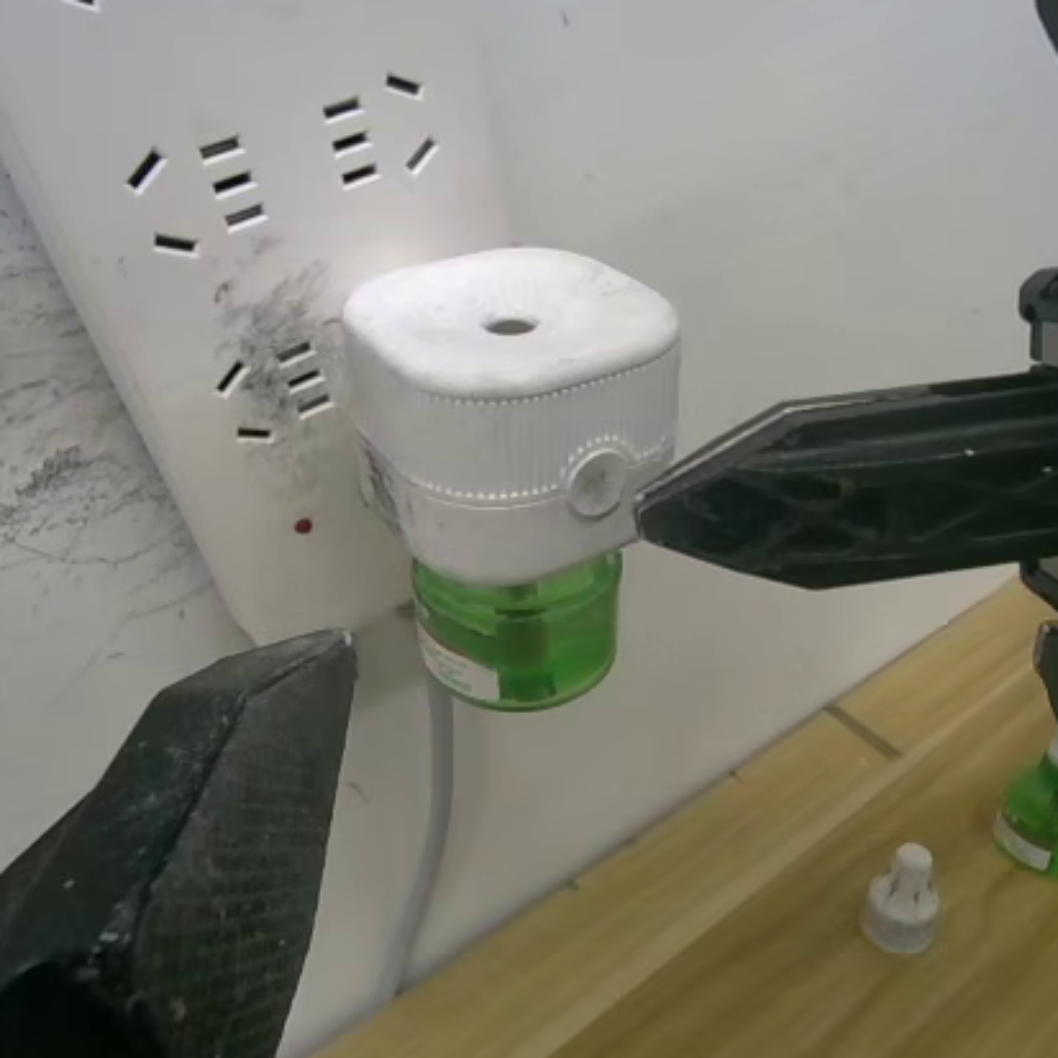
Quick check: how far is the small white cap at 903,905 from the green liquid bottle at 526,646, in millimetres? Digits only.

232

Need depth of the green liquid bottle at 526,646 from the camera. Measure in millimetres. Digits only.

188

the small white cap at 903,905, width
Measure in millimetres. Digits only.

25

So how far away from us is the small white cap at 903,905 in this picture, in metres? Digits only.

0.357

